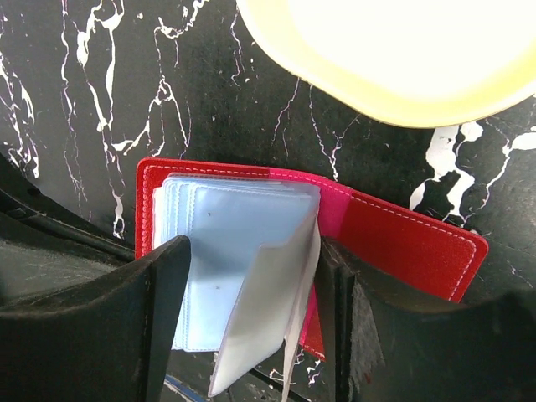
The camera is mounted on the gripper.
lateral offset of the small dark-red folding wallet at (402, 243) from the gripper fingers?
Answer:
right by 6.7 centimetres
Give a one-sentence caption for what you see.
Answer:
Two black gripper fingers are positioned around an open red wallet-like item with pale sleeves inside, on a dark marble-patterned surface with a pale yellow-rimmed dish nearby.
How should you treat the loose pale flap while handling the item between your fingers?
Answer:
Move slowly and avoid pinching or creasing the thin flap, since it stands up and could bend or tear.
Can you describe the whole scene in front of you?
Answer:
You are looking down at a black surface with white marble-like veins. An open red item with light stitching, a pink strip along its middle and pale blue-white sleeves lies between your dark gripper fingers. Part of a white dish or plate with a pale yellow rim shows at the upper right.
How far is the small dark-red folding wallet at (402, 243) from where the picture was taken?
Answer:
roughly 14.6 centimetres
